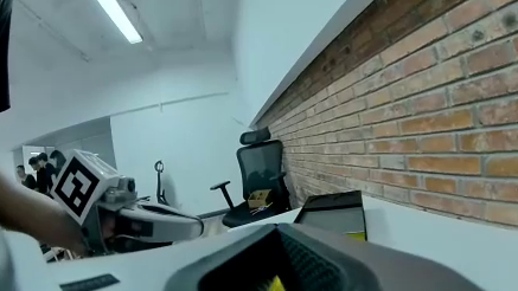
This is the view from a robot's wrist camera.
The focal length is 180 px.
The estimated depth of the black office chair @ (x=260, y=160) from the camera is 175.8 cm.
